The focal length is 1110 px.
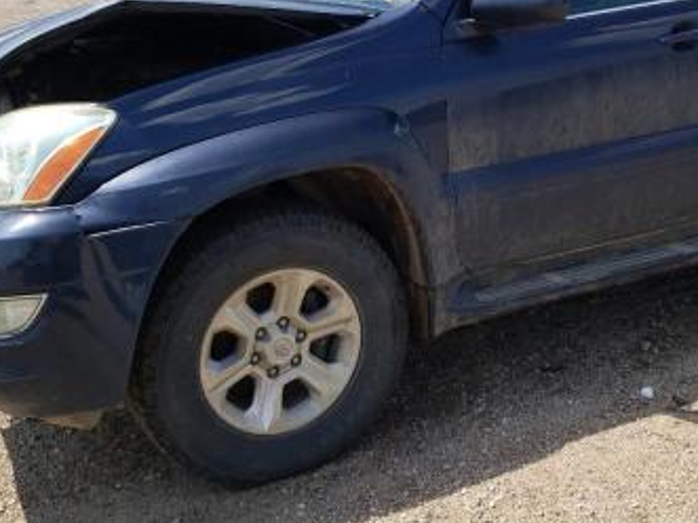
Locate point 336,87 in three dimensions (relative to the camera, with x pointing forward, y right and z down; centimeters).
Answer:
(323, -4, -51)

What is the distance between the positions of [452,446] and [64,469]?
1213 mm

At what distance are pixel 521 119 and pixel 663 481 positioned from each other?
3.89ft

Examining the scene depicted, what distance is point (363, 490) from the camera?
334 centimetres

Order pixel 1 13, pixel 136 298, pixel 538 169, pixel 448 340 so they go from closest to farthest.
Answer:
pixel 136 298 < pixel 538 169 < pixel 448 340 < pixel 1 13

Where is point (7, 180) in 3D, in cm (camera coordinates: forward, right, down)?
(307, -90, -22)

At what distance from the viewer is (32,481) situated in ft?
11.8

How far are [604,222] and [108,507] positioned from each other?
71.2 inches

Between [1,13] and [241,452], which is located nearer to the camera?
[241,452]

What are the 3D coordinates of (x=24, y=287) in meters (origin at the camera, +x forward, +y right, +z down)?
(2.95, -0.82, 0.06)

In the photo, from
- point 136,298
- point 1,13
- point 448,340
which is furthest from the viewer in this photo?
point 1,13

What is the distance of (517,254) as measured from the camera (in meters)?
3.62

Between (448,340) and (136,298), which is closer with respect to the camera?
(136,298)

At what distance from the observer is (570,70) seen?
355 cm

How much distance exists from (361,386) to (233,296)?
1.72ft

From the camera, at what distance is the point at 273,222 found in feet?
10.5

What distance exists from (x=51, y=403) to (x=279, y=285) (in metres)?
0.68

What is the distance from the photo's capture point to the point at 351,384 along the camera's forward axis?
11.2 ft

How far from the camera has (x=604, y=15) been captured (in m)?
3.62

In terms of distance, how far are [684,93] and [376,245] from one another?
1284 millimetres

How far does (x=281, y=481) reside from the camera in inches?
134

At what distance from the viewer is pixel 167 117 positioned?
10.1ft
